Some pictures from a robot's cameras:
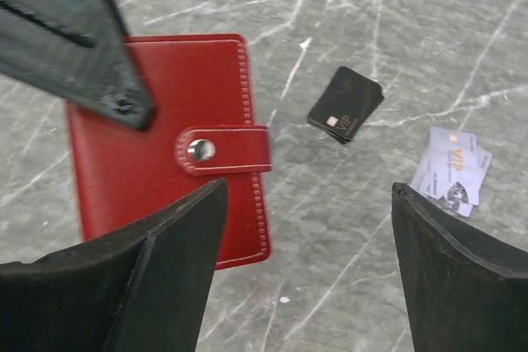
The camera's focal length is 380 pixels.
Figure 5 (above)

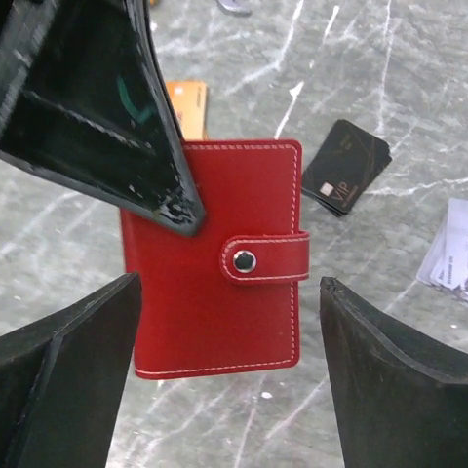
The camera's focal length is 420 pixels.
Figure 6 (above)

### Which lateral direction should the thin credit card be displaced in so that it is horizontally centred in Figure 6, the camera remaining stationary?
left

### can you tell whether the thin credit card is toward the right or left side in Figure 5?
right

